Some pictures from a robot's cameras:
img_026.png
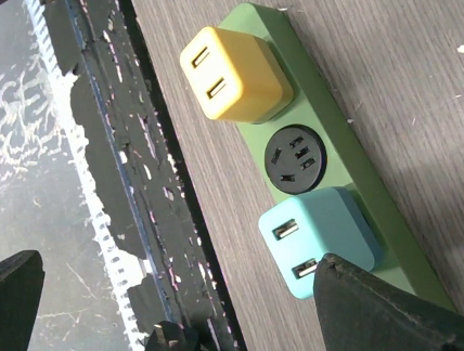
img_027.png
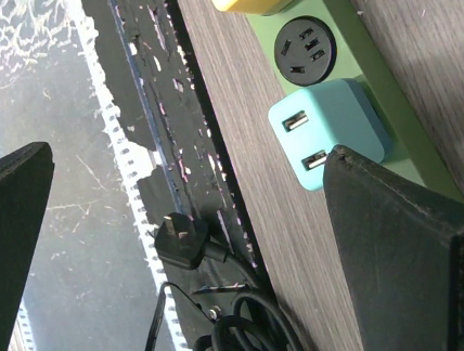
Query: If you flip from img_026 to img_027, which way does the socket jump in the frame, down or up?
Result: up
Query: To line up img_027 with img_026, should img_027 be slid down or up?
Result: down
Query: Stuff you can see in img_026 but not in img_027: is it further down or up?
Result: up
